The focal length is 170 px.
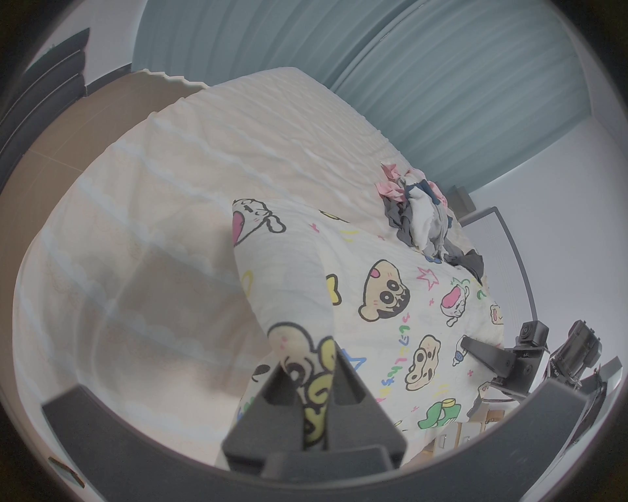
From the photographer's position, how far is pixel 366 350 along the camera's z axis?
0.10m

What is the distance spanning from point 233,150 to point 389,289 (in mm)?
284

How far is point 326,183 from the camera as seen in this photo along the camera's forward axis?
322 millimetres

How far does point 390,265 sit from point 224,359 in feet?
0.50

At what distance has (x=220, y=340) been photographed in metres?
0.12

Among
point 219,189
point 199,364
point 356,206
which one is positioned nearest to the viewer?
point 199,364

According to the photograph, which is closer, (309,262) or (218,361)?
(309,262)

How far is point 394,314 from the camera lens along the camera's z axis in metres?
0.11

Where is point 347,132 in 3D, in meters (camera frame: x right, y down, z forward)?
(0.120, -0.426, 0.530)

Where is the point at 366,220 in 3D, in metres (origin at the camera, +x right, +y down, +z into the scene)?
(0.112, -0.064, 0.349)

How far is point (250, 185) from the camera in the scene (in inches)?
8.69

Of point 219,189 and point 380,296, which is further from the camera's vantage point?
point 219,189

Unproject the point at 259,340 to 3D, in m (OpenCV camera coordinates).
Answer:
(-0.047, 0.079, 0.134)

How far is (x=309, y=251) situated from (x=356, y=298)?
0.04m

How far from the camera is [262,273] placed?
0.07m

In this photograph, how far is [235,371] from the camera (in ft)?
0.38

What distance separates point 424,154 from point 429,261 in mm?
1581

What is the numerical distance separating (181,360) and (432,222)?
1.972 ft

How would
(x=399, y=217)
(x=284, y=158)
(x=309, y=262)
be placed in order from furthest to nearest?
(x=399, y=217) > (x=284, y=158) > (x=309, y=262)

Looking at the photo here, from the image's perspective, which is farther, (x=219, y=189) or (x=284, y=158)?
(x=284, y=158)

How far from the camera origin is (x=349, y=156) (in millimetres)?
440

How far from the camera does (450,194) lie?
1524 millimetres

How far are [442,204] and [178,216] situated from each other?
0.66m
